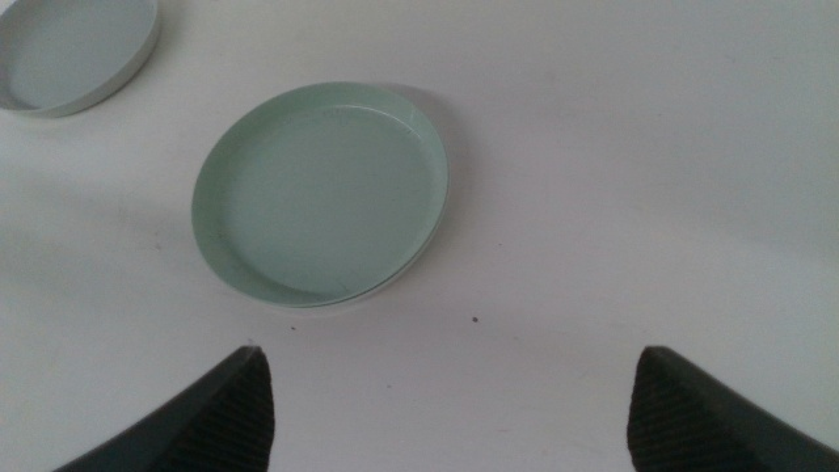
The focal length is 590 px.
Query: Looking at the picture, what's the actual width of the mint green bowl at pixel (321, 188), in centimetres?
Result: 18.5
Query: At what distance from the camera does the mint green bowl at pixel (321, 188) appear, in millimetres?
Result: 441
